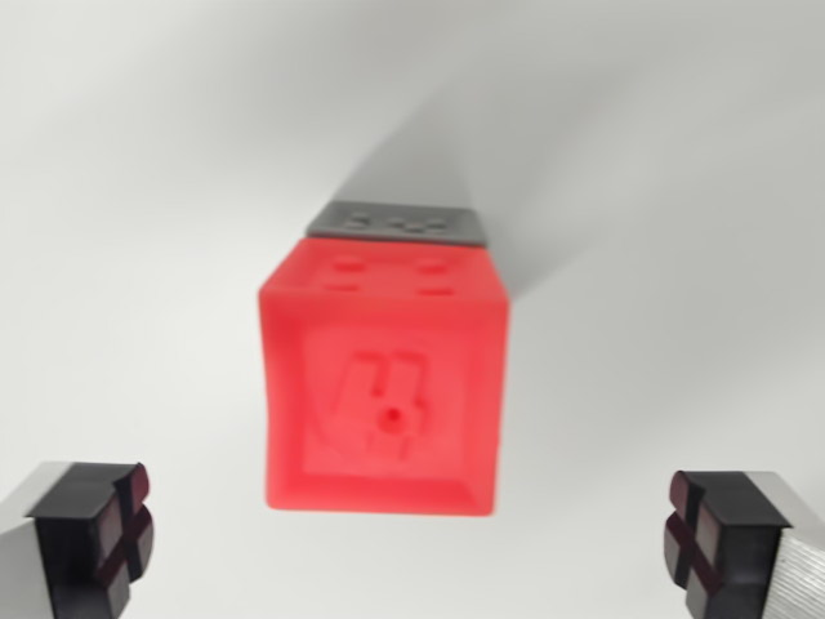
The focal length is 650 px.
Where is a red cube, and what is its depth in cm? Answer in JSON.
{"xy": [384, 332], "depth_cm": 14.4}
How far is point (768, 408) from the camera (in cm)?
26.1
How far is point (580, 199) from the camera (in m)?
0.237
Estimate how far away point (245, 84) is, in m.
0.225
